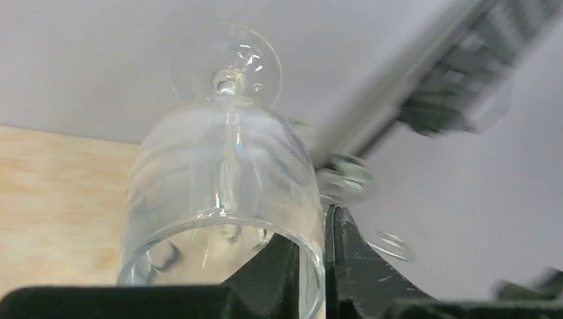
Of the pair point <323, 155> and point <298, 120>, the one farther out is point <323, 155>.
The camera is separated from point <509, 249> by 793 mm.
From the look of it, point <7, 194> is 618 mm from the camera.
In this image, the depth of point <75, 119> is roughly 742 mm.
